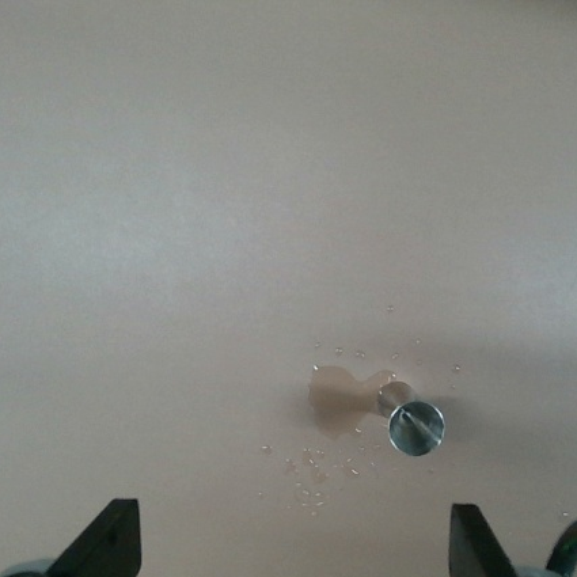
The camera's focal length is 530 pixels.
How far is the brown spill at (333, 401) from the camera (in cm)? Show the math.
Physical size ≈ 7.2 cm
Opposite edges: (308, 399), (375, 405)
Size in pixels = sqrt((375 - 308)^2 + (405 - 399)^2) = 67 px
Depth = focal length * physical size / size in pixels = 530 * 7.2 / 67 = 57.0 cm
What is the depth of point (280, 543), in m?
0.569
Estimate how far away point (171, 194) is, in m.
0.534
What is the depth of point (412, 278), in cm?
55.1
